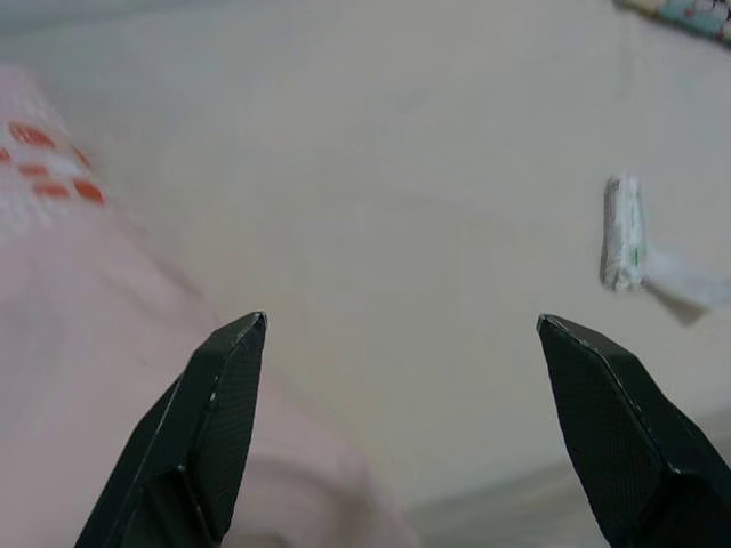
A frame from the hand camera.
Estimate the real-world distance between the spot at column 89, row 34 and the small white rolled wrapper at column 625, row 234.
0.905 m.
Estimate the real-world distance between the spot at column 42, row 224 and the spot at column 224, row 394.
0.283 m.
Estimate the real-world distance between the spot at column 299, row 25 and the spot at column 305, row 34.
0.031 m.
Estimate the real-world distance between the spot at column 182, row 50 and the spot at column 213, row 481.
0.858 m.
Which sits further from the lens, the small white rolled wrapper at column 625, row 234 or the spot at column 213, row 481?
The small white rolled wrapper at column 625, row 234.
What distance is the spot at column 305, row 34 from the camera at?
0.774 m.
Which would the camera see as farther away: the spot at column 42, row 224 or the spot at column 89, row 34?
The spot at column 89, row 34.
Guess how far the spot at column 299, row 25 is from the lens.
0.790 m.
